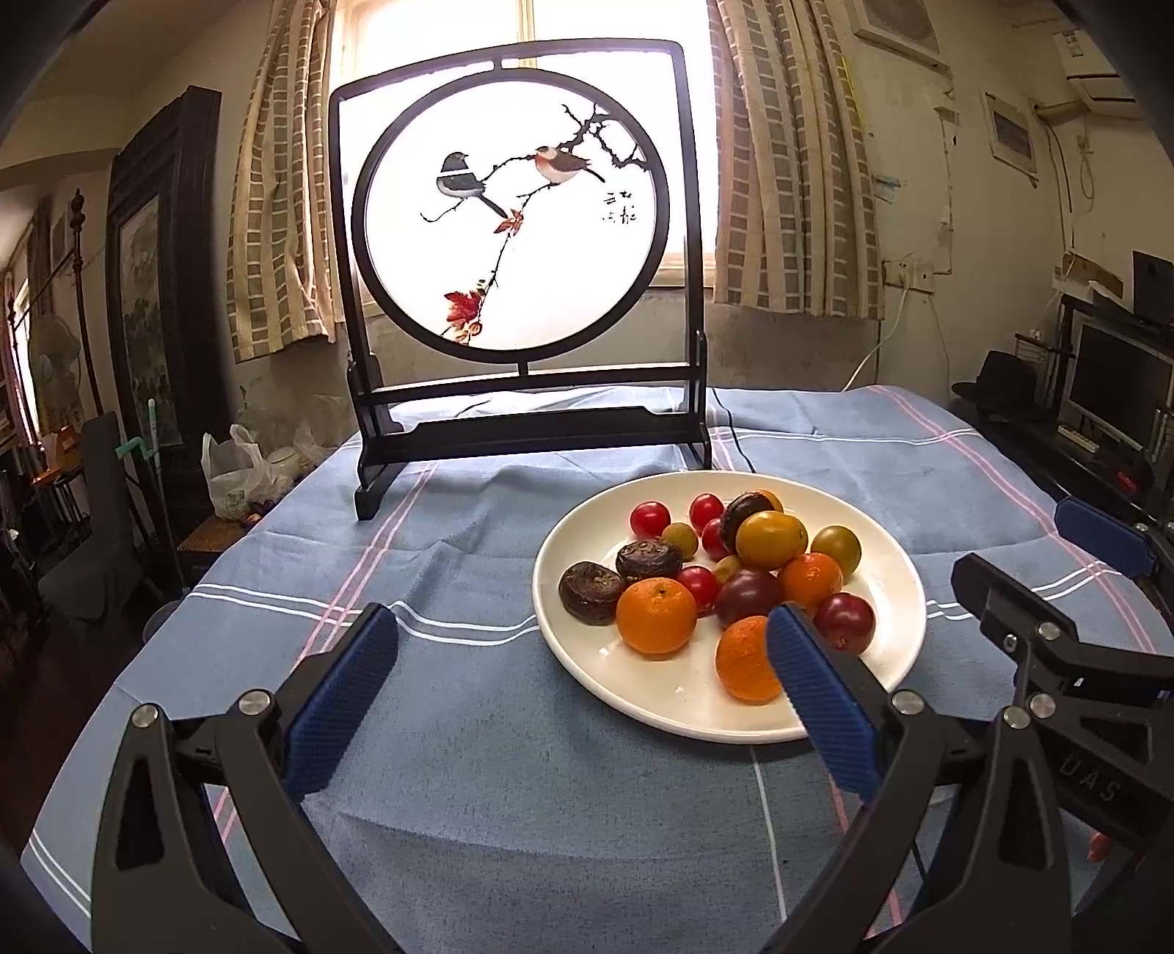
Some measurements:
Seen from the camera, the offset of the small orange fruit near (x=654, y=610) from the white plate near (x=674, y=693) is 0.011 metres left, 0.043 metres up and 0.014 metres forward.
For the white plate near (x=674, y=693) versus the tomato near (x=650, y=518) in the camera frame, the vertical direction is down.
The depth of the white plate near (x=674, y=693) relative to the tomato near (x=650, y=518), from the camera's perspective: closer.
